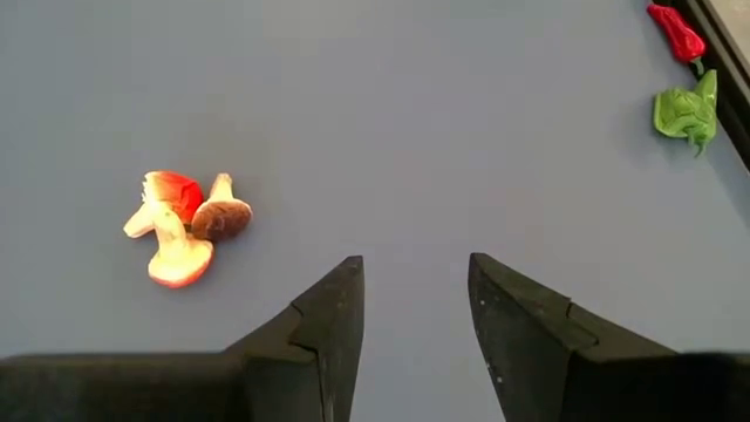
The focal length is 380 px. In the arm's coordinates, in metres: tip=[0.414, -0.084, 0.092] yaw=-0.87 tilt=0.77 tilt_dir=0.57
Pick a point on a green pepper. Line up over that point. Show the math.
Green pepper: at (683, 106)
Going straight down, the gripper lands at: (373, 314)
Gap right in the picture ≈ 0.190 m
Gap up in the picture ≈ 0.126 m
Picture right, in the arm's axes = (cos(yaw), sin(yaw)) = (cos(-0.87), sin(-0.87)) = (0.645, -0.764)
Picture up, in the arm's axes = (-sin(yaw), cos(yaw)) = (0.764, 0.645)
Move = gap right × picture right + gap up × picture up = 0.190 × (0.645, -0.764) + 0.126 × (0.764, 0.645) = (0.219, -0.064) m
Goal = tip + move = (0.414, -0.084) + (0.219, -0.064) = (0.633, -0.148) m
Distance to move = √(0.219² + (-0.064)²) = 0.228 m
Lined up already (within 0.02 m)? 0.228 ≥ 0.02, so no
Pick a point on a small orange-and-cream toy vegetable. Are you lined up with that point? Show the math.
Small orange-and-cream toy vegetable: at (170, 188)
Going straight down, the gripper lands at: (373, 314)
Gap right in the picture ≈ -0.097 m
Gap up in the picture ≈ 0.052 m
Picture right, in the arm's axes = (cos(yaw), sin(yaw)) = (cos(-0.87), sin(-0.87)) = (0.645, -0.764)
Picture up, in the arm's axes = (-sin(yaw), cos(yaw)) = (0.764, 0.645)
Move = gap right × picture right + gap up × picture up = -0.097 × (0.645, -0.764) + 0.052 × (0.764, 0.645) = (-0.023, 0.108) m
Goal = tip + move = (0.414, -0.084) + (-0.023, 0.108) = (0.391, 0.024) m
Distance to move = √((-0.023)² + 0.108²) = 0.110 m
Lined up (within 0.02 m)? 0.110 ≥ 0.02, so no
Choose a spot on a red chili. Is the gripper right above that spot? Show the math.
Red chili: at (688, 46)
Going straight down, the gripper lands at: (373, 314)
Gap right in the picture ≈ 0.218 m
Gap up in the picture ≈ 0.184 m
Picture right, in the arm's axes = (cos(yaw), sin(yaw)) = (cos(-0.87), sin(-0.87)) = (0.645, -0.764)
Picture up, in the arm's axes = (-sin(yaw), cos(yaw)) = (0.764, 0.645)
Move = gap right × picture right + gap up × picture up = 0.218 × (0.645, -0.764) + 0.184 × (0.764, 0.645) = (0.281, -0.048) m
Goal = tip + move = (0.414, -0.084) + (0.281, -0.048) = (0.695, -0.132) m
Distance to move = √(0.281² + (-0.048)²) = 0.285 m
Lined up (within 0.02 m)? 0.285 ≥ 0.02, so no
